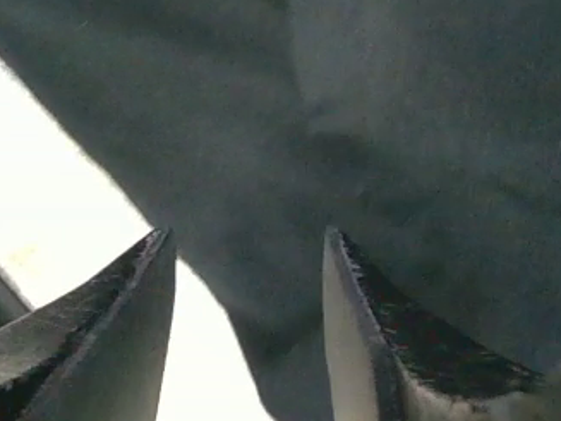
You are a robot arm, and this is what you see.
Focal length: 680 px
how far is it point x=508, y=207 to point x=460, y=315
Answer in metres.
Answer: About 0.033 m.
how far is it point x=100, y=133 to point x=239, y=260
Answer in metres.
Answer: About 0.056 m.
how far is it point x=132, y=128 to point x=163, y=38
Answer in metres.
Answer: About 0.031 m.
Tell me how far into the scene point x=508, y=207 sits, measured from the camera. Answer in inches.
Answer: About 6.3 in.
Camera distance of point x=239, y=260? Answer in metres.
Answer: About 0.199 m.
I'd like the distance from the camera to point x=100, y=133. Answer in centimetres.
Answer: About 19.8 cm.
